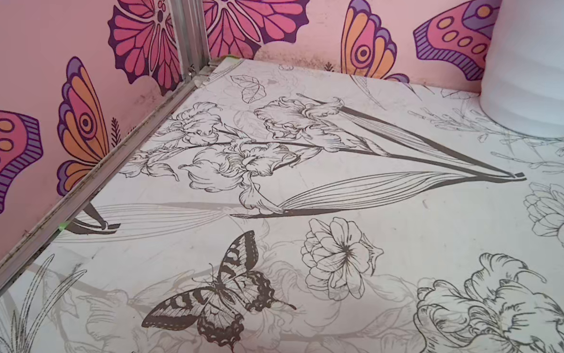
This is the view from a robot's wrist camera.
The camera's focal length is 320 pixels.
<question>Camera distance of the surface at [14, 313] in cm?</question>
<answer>19.4 cm</answer>
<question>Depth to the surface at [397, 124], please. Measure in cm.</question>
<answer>33.9 cm</answer>
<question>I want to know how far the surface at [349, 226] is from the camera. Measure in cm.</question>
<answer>24.4 cm</answer>
